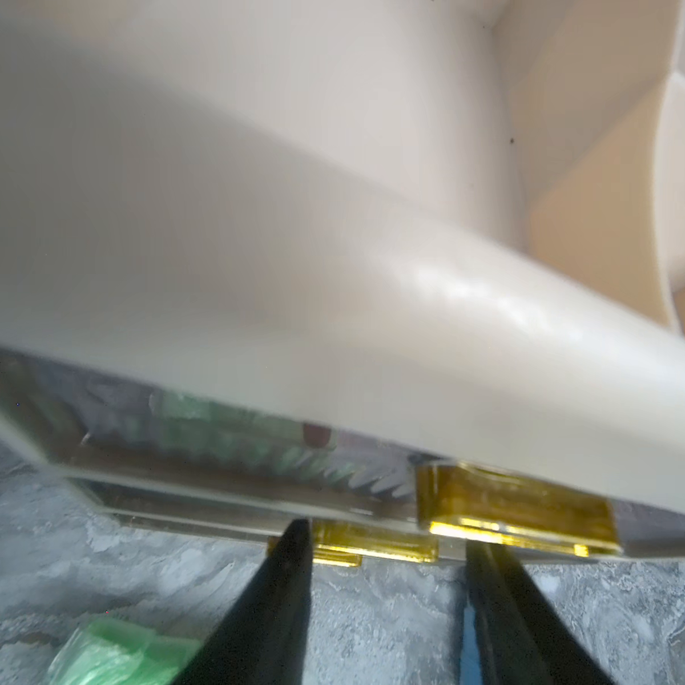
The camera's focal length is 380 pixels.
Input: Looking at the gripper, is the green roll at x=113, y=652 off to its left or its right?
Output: left
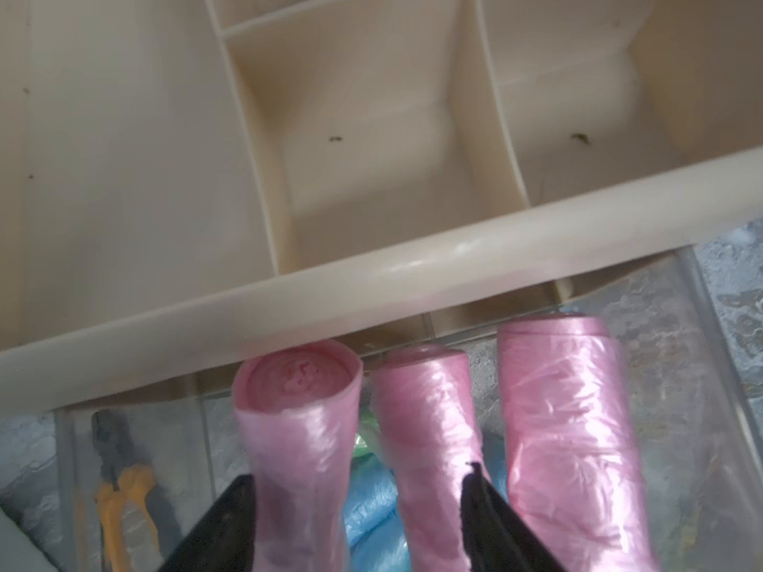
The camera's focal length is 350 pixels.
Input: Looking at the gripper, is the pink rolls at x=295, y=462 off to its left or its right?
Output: left
